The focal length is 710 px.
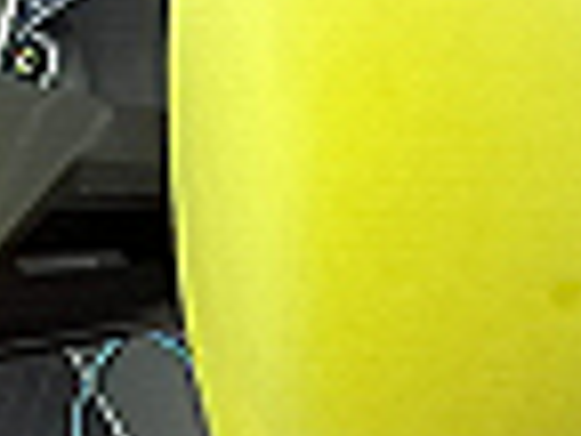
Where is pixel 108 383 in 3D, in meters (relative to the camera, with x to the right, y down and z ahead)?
(-0.149, 0.136, 0.581)

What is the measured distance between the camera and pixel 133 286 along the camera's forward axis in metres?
0.233

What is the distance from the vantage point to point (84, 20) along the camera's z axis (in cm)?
64.4

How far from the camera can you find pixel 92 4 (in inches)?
25.23

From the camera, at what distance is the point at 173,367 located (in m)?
0.546

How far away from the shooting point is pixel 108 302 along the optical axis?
0.224 metres

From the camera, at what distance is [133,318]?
0.779ft

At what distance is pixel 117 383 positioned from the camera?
0.572m

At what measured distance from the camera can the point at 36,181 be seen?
0.202 metres

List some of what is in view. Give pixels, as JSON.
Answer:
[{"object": "sponge", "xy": [528, 197]}]
